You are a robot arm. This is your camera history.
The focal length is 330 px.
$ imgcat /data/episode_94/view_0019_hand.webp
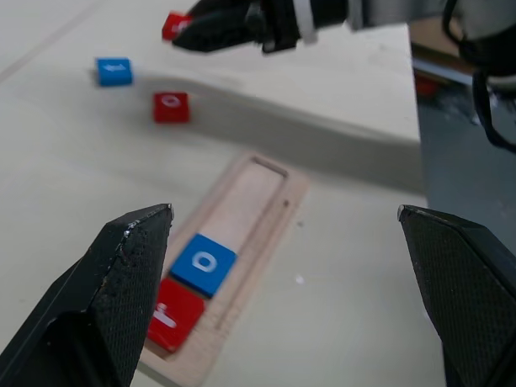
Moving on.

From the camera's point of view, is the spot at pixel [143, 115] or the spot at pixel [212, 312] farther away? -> The spot at pixel [143, 115]
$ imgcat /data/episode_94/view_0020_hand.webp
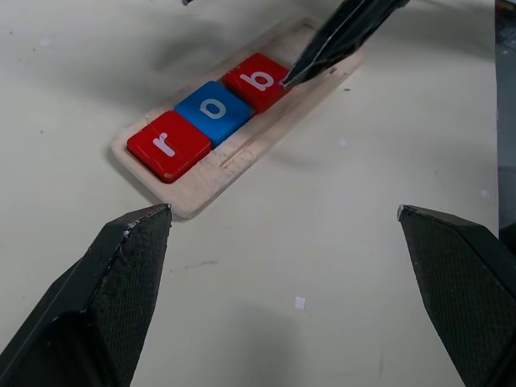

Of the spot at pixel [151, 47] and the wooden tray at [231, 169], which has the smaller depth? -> The wooden tray at [231, 169]
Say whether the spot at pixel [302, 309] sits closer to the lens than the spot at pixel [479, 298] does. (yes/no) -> No
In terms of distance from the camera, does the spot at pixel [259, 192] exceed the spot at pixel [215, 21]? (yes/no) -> No
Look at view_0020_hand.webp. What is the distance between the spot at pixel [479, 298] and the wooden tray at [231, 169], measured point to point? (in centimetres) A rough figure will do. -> 13 centimeters
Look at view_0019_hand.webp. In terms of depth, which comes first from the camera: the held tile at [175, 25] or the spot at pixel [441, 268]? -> The spot at pixel [441, 268]
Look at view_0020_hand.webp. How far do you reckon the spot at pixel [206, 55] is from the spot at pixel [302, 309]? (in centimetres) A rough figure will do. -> 16 centimeters
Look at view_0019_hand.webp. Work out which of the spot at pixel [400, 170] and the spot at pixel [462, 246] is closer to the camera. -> The spot at pixel [462, 246]
